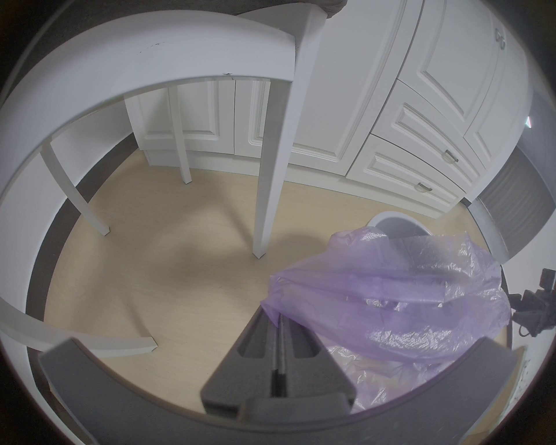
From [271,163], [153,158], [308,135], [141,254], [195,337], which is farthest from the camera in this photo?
[153,158]

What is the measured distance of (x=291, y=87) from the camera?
0.315ft

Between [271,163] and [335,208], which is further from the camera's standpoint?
[335,208]

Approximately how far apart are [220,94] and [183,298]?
1.681ft

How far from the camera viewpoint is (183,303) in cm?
27.0

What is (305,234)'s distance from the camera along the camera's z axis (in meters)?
0.434

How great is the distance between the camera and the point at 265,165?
0.552ft

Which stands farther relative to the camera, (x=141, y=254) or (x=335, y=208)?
(x=335, y=208)

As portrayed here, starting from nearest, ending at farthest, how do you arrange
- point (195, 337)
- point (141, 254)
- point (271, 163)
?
point (271, 163), point (195, 337), point (141, 254)

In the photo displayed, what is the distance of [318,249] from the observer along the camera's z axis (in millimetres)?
412

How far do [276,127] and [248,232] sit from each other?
1.019ft

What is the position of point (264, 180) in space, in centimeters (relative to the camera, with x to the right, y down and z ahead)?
(-1.7, -5.4, 18.4)

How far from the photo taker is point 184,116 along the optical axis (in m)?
0.347

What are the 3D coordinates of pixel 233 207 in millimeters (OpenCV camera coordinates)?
(-135, -46, 446)

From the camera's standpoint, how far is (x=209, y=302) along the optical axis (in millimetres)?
284

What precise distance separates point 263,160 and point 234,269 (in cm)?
26.6

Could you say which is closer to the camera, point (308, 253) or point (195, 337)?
point (195, 337)

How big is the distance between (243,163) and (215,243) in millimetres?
296

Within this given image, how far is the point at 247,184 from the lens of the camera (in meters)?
0.514

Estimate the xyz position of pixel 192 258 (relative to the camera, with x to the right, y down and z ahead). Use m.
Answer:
(-0.209, 0.088, 0.332)

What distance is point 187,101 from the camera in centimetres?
31.1

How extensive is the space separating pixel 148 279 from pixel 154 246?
0.286 feet

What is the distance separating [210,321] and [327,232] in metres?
0.391
